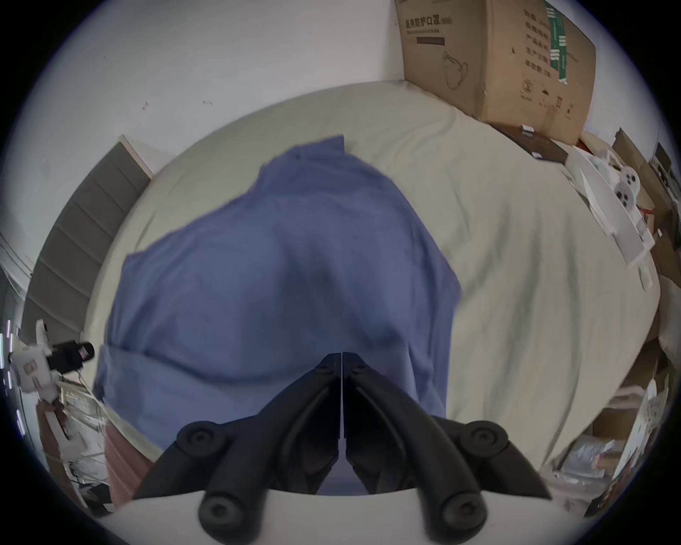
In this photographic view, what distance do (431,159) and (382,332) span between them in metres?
0.267

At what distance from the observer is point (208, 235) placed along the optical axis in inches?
10.89

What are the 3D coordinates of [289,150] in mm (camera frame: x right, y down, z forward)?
(-98, -239, 339)

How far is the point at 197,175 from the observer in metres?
0.438

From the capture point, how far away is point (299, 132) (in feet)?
1.292

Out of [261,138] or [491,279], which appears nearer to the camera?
[491,279]

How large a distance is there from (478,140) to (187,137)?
1.250m

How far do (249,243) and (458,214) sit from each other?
0.271 m

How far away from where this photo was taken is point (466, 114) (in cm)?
35.5

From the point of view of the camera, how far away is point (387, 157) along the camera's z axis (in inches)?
10.92

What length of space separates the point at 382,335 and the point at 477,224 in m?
0.167

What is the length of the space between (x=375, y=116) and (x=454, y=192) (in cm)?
30.7

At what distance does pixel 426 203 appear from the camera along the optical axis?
0.221m

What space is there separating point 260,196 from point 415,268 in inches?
10.03

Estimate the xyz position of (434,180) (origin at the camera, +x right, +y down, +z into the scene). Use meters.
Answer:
(0.128, -0.126, 0.237)

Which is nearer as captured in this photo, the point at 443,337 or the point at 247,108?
the point at 443,337

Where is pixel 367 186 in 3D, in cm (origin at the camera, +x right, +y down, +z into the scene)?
(3.7, -11.7, 25.5)

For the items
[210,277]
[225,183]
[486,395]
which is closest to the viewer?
[486,395]

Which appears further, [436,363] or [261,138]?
[261,138]

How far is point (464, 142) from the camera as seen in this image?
0.909 feet

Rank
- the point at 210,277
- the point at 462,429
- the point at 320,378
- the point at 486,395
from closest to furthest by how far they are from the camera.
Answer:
the point at 462,429
the point at 320,378
the point at 486,395
the point at 210,277

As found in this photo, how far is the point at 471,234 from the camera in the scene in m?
0.191

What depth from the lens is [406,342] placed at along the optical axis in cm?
15.5
